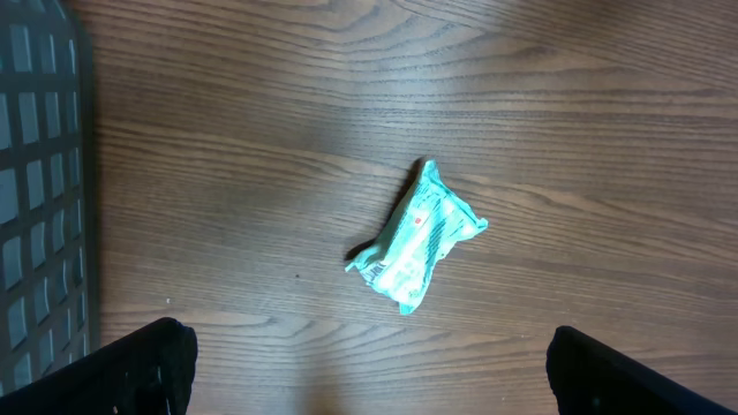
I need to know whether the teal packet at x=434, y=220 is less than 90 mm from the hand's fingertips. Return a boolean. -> false
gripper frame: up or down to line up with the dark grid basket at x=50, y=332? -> down
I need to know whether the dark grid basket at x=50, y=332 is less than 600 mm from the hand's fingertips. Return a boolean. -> true
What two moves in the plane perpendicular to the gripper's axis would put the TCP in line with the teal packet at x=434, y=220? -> right 54 mm and down 74 mm
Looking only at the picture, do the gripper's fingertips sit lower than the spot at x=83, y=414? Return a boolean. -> false
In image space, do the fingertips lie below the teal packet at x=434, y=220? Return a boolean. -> true
